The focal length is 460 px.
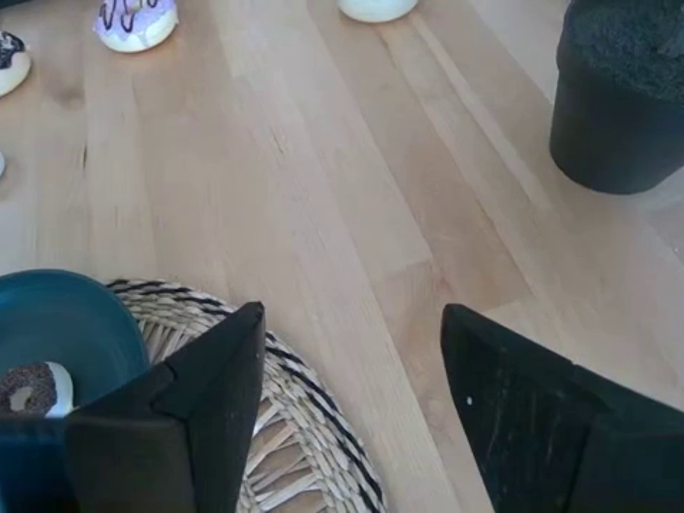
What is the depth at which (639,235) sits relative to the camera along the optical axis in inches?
12.45

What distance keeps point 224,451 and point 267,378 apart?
216 mm

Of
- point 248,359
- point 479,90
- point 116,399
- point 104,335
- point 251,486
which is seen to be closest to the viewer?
point 116,399

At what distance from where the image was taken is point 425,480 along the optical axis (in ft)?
0.828

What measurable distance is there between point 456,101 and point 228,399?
1.206ft

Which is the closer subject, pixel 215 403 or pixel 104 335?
pixel 215 403

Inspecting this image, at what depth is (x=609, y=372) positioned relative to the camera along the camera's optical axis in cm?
27.4

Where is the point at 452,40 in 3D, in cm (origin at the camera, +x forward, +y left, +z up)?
(42.6, -10.0, 19.7)

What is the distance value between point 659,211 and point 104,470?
14.68 inches

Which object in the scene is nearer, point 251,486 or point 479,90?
point 251,486

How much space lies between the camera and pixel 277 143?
38.4 cm

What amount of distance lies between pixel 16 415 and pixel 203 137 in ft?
0.824

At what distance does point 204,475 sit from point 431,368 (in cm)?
23.3

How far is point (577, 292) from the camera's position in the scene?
30.0 cm

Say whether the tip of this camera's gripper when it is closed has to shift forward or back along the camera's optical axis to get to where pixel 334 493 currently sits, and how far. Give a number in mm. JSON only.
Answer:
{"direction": "forward", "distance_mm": 139}

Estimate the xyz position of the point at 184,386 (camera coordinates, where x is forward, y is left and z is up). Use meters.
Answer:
(0.065, 0.023, -0.019)

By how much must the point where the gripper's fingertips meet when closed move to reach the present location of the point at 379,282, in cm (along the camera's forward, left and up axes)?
(20.4, -2.1, 0.1)

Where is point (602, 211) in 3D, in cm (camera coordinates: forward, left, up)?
(32.7, -17.8, 3.1)

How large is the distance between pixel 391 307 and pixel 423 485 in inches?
4.17

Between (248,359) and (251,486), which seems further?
(251,486)

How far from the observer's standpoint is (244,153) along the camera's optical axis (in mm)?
382

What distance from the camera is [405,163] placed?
362 millimetres

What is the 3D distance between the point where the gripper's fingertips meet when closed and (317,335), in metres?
0.192

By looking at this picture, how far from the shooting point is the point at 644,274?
30.2 centimetres

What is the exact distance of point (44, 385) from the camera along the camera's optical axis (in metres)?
0.261

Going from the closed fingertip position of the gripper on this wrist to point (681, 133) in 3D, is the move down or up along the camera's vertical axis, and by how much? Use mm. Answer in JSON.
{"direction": "up", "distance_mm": 86}

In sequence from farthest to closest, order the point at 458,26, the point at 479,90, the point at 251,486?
the point at 458,26 > the point at 479,90 > the point at 251,486
